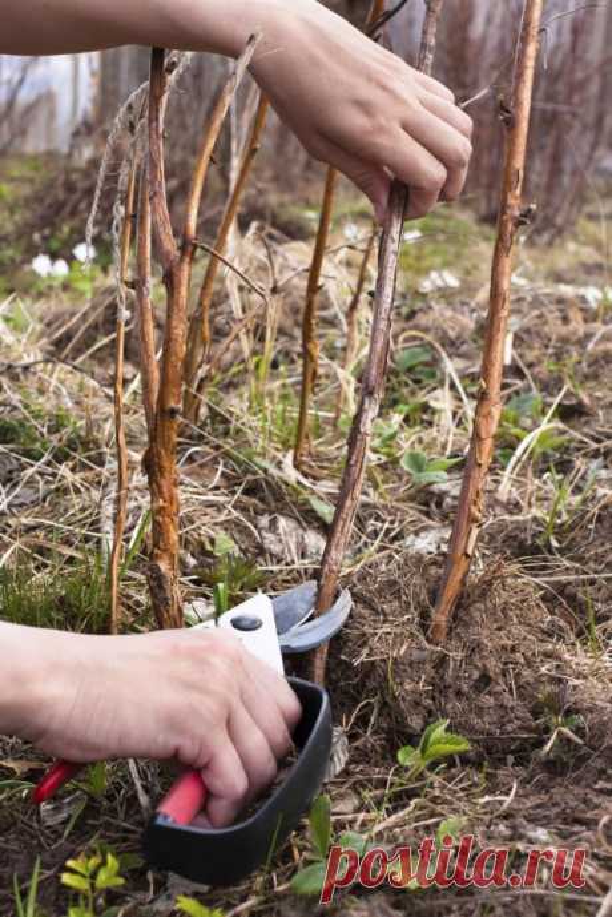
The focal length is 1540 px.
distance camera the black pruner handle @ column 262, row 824 About 80.5cm.
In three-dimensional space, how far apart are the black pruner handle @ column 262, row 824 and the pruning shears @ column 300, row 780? About 3.7cm.
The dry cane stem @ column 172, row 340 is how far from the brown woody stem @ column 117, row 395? About 9.5cm.
